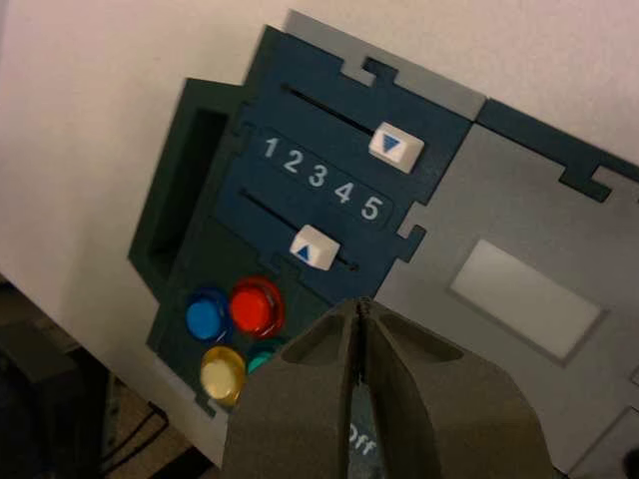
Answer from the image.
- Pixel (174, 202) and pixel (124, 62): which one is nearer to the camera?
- Pixel (174, 202), it seems.
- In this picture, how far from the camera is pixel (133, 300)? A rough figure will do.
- It's about 16 in away.
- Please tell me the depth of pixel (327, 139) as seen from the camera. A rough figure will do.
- Somewhere near 8 in.
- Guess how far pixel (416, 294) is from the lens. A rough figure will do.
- I'd say 7 in.
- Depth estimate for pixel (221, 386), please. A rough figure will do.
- The camera is 9 in from pixel (221, 386).
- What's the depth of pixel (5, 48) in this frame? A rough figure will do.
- The depth is 18 in.
